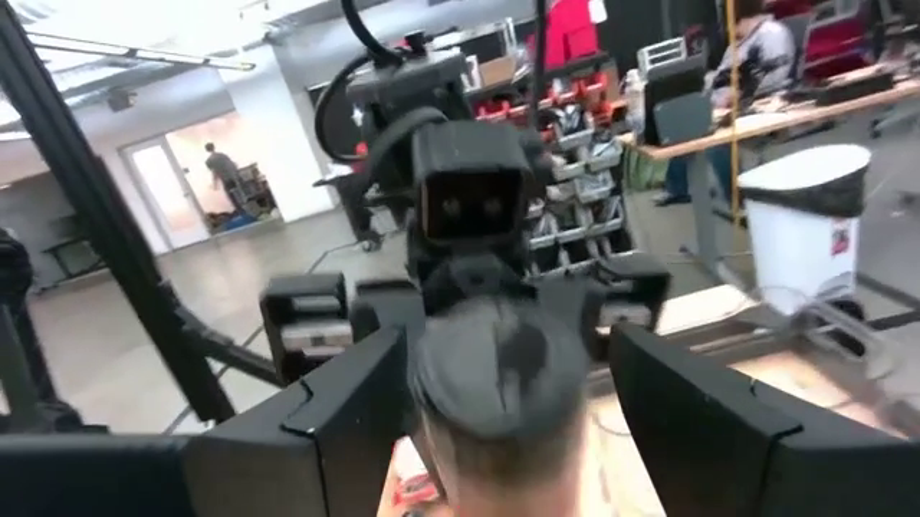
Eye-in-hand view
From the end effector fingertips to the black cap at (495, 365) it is 1 cm.
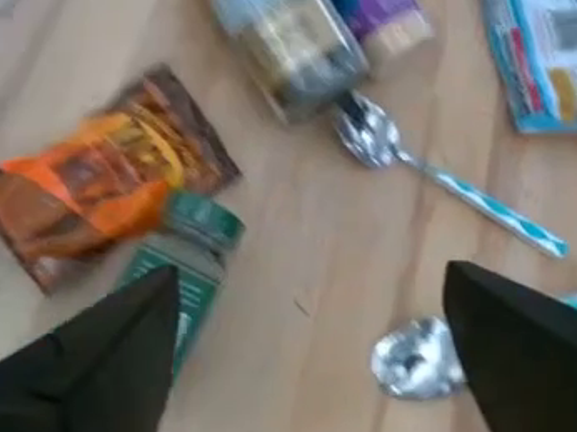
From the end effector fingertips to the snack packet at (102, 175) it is 18 cm.
